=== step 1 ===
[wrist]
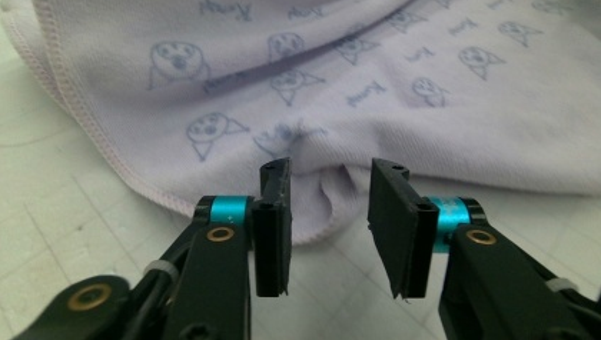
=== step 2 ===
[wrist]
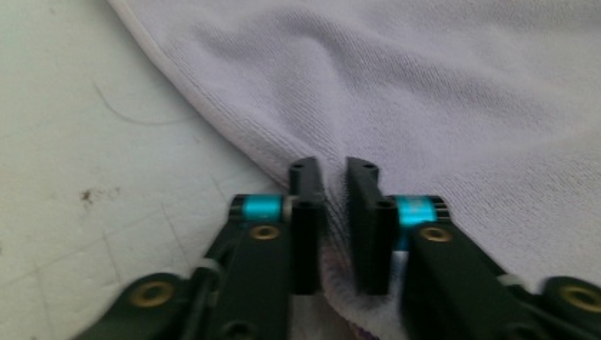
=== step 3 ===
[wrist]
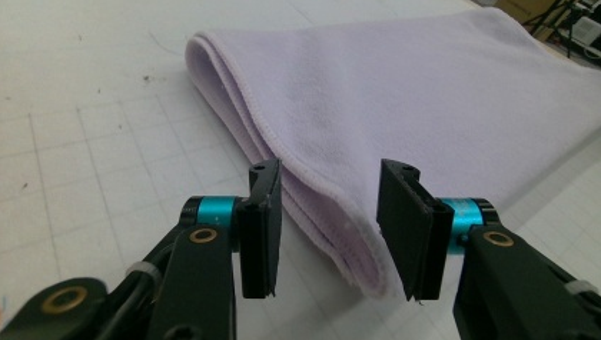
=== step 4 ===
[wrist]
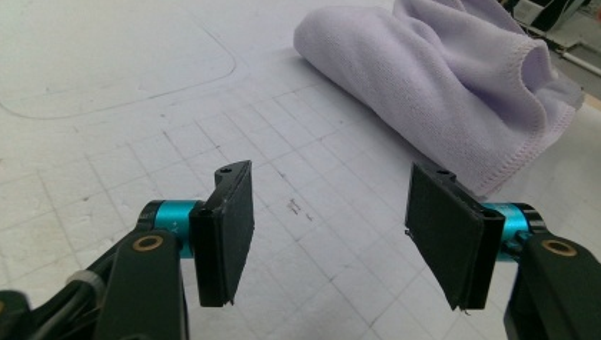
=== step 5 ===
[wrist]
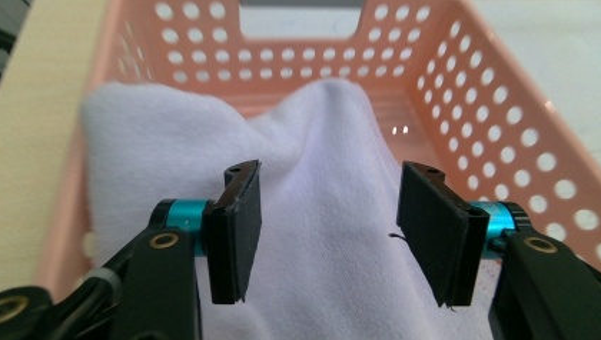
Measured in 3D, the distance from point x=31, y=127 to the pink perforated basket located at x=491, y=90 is 0.30 metres.
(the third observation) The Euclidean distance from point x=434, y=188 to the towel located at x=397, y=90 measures 0.09 metres.
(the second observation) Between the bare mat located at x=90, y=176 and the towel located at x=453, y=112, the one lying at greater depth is the towel.
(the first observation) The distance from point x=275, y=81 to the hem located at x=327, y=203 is 0.08 metres.
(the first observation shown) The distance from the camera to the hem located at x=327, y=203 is 0.12 metres.
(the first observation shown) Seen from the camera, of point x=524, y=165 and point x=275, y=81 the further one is point x=275, y=81.
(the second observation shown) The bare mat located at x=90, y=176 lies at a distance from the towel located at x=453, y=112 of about 0.15 metres.
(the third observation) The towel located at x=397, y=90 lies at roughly 0.23 metres from the camera.
